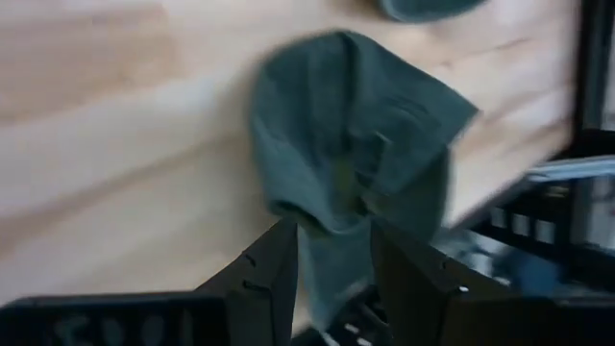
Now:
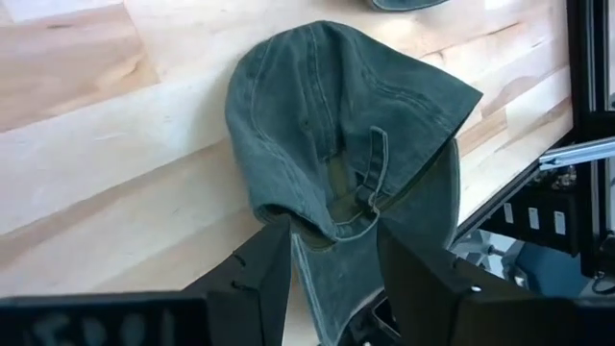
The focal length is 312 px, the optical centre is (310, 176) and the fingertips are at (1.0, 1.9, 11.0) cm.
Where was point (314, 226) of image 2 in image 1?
[316, 220]
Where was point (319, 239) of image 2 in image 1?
[318, 229]
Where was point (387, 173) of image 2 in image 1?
[385, 176]
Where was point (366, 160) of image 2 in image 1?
[368, 163]
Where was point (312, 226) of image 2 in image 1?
[314, 220]
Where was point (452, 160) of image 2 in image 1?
[444, 168]
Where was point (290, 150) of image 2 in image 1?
[301, 150]
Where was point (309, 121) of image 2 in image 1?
[320, 123]
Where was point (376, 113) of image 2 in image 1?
[381, 121]
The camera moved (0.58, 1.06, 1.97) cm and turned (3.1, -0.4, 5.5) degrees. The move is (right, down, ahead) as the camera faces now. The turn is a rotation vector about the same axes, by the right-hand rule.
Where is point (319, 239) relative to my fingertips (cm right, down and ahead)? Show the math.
Same point in image 1: (318, 229)
Lens distortion: small
With the camera's turn undone = (318, 229) rotated by (-3.1, 0.4, -5.5) degrees = (326, 245)
Parallax in x = 326 − 319 = 7 px, too small to triangulate
Estimated depth ≈ 20.5 cm
Right of the camera = (x − centre x) × depth ÷ focal length = (319 − 310) × 20.5 ÷ 312 = 0.6 cm
Down from the camera = (y − centre y) × depth ÷ focal length = (239 − 176) × 20.5 ÷ 312 = 4.1 cm
Offset = (right, down, depth) − fingertips = (0.6, 4.1, 20.5) − (1.0, 1.9, 11.0) = (-0.4, 2.2, 9.5) cm
Between the fingers? no
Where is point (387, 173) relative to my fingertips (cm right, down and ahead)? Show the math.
Same point in image 1: (385, 176)
Lens distortion: small
With the camera's turn undone = (385, 176) rotated by (-3.1, 0.4, -5.5) degrees = (388, 186)
Parallax in y = 186 − 173 = 13 px
Pixels from centre = 186 − 176 = 10 px
Depth = (focal length × move down − pixels from centre × move ahead) ÷ parallax = (312 × 1.06 − 10 × 1.97) ÷ 13 = (330.72 − 19.7) ÷ 13 = 311.02 ÷ 13 = 23.9 cm
Right of the camera = (x − centre x) × depth ÷ focal length = (387 − 310) × 23.9 ÷ 312 = 5.9 cm
Down from the camera = (y − centre y) × depth ÷ focal length = (173 − 176) × 23.9 ÷ 312 = -0.2 cm
Offset = (right, down, depth) − fingertips = (5.9, -0.2, 23.9) − (1.0, 1.9, 11.0) = (4.9, -2.1, 12.9) cm
Between the fingers? no
